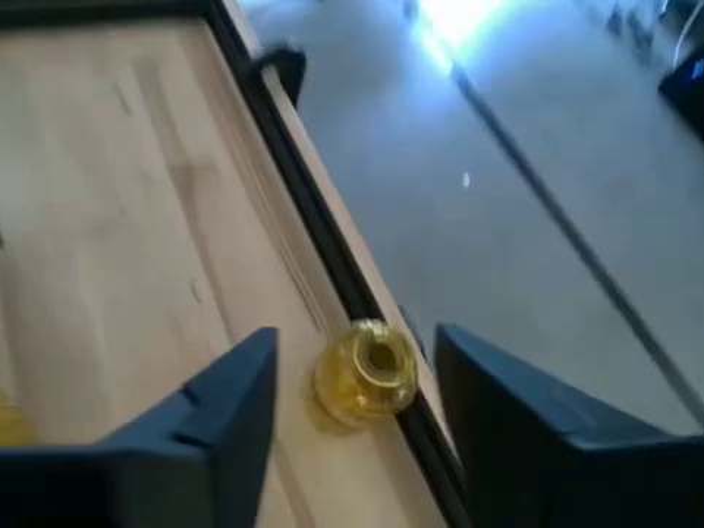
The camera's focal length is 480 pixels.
Q: how much further does the gripper need to advance to be level with the small amber vase near (367, 365)
Reply in plain English.
A: About 6.0 in along the axis.
Q: In order to align with the small amber vase near (367, 365), should the arm translate left or right? Reply in plain English.
A: My answer: right.
